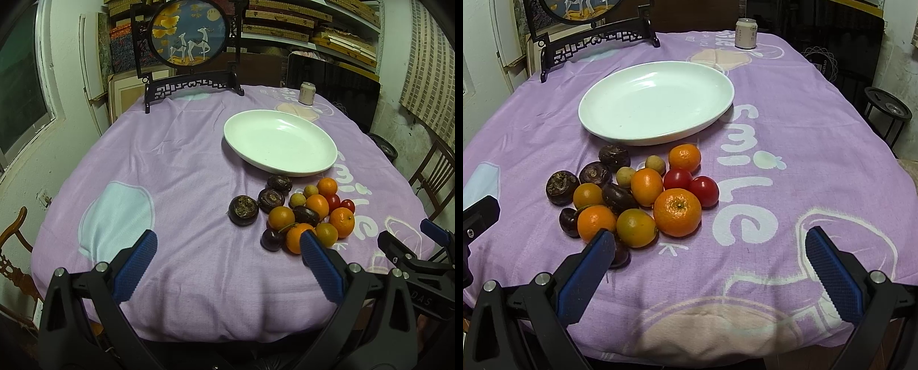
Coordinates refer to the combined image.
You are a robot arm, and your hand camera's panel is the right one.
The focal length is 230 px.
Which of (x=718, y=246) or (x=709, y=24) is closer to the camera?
(x=718, y=246)

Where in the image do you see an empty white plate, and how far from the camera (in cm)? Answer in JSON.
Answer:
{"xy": [655, 103], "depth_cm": 36.8}

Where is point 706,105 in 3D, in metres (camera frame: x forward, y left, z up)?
(0.352, -0.025, 0.128)

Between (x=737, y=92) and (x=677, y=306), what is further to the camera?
(x=737, y=92)

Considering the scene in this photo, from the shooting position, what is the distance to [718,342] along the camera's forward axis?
0.151 meters

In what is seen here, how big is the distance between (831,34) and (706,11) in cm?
78.1

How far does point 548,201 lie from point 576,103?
23.9cm

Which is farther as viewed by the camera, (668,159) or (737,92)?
(737,92)

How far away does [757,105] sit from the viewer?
357mm

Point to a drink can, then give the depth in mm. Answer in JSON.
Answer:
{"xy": [746, 33], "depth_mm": 531}

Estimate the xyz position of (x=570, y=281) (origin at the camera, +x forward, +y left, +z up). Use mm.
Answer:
(71, 45, -36)

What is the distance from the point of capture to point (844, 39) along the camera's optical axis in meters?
0.956

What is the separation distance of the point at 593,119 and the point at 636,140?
12.6 cm

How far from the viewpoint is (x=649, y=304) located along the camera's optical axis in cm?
17.2

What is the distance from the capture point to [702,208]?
0.787ft

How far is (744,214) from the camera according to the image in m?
0.229

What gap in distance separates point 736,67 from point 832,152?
307mm

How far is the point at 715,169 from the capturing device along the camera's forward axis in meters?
0.273

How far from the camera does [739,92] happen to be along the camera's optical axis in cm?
38.7
